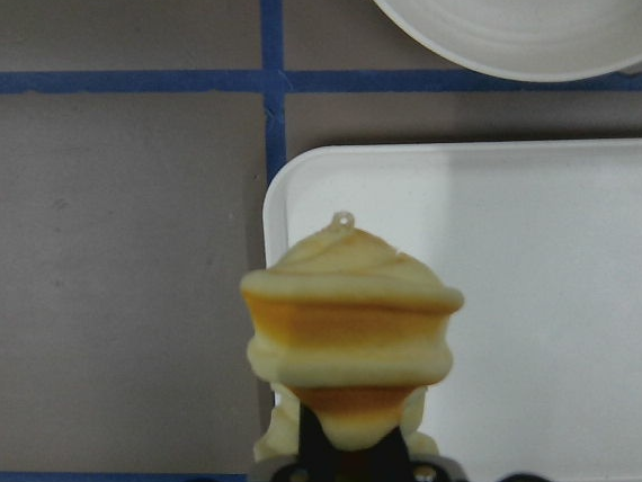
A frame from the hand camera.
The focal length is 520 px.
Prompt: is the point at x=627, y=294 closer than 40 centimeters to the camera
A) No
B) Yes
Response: B

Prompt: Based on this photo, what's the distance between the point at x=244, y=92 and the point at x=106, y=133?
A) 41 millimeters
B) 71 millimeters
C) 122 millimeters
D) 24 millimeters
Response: B

